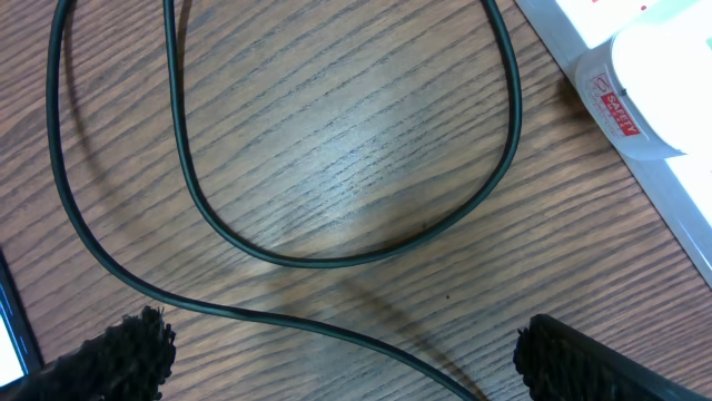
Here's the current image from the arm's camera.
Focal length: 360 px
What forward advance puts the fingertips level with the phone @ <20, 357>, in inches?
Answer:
2.3 inches.
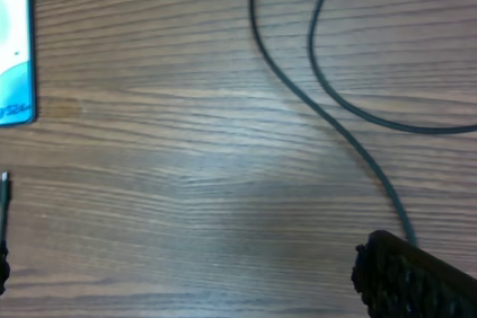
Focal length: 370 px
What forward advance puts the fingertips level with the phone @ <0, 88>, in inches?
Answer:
9.8 inches.
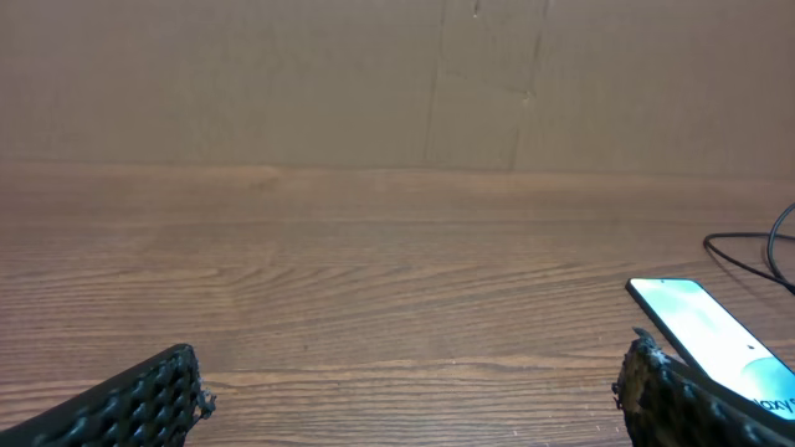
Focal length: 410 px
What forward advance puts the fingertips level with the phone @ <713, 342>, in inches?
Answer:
7.5 inches.
